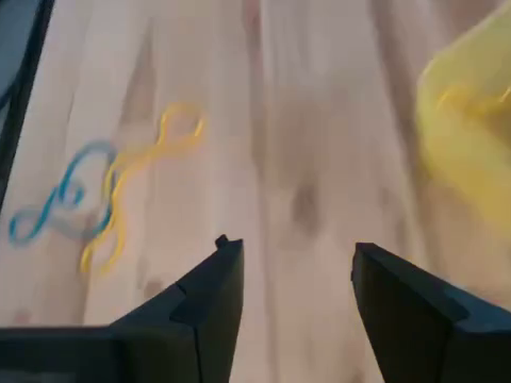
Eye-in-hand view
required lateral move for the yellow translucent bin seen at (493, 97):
right
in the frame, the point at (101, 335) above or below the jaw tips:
below
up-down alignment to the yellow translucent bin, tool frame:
up: 0.035 meters
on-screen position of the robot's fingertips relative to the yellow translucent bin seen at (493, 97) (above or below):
below
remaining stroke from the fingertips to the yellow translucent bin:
0.134 meters
